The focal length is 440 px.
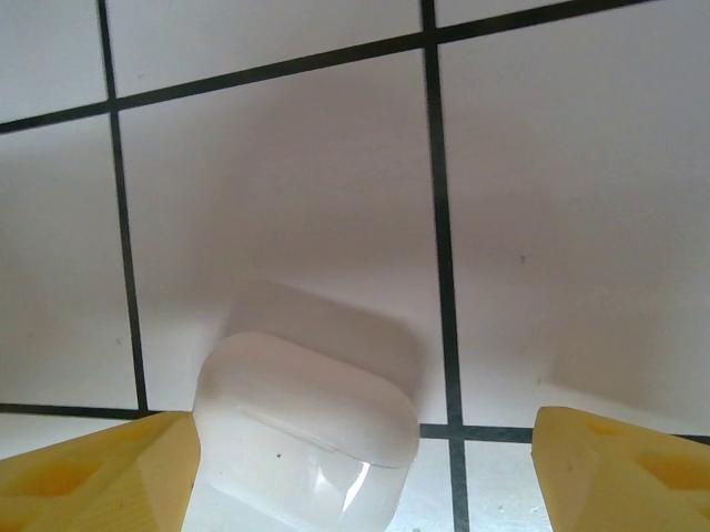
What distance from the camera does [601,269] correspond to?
10.1 cm

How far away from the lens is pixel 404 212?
113mm

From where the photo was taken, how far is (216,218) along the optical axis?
13.0 cm

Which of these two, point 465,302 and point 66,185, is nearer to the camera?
point 465,302

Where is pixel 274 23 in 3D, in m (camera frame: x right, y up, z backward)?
(-0.022, 0.068, -0.120)

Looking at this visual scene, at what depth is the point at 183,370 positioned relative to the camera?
13.7 centimetres

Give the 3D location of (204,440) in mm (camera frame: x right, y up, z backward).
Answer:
(-39, -44, -113)

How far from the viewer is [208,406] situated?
0.371ft

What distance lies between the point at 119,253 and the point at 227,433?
71mm

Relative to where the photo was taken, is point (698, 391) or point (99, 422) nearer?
point (698, 391)

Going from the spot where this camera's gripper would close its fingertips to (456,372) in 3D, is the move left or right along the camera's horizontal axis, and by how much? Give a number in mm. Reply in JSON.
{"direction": "right", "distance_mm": 24}

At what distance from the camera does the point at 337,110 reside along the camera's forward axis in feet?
0.382

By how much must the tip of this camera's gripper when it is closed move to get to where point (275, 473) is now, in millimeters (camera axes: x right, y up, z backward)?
(-21, -15, -14)

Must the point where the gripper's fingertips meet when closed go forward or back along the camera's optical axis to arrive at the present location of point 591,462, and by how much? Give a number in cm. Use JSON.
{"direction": "back", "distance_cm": 2.3}

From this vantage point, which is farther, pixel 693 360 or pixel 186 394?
pixel 186 394

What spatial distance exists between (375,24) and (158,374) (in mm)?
122

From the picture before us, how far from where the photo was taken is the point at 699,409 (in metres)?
0.097

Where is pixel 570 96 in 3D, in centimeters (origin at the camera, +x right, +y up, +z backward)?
(5.0, 4.0, -10.0)

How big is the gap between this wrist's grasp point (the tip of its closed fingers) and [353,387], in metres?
0.015

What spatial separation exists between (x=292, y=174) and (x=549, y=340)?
0.079m

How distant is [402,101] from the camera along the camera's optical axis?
111 millimetres

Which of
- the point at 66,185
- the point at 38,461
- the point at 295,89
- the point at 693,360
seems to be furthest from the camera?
the point at 66,185

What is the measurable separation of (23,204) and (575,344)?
180 mm

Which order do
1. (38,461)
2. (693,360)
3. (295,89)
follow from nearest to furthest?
(38,461) → (693,360) → (295,89)

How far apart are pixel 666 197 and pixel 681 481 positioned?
59 mm

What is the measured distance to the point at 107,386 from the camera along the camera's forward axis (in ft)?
0.482

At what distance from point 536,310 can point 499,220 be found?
2.4 cm
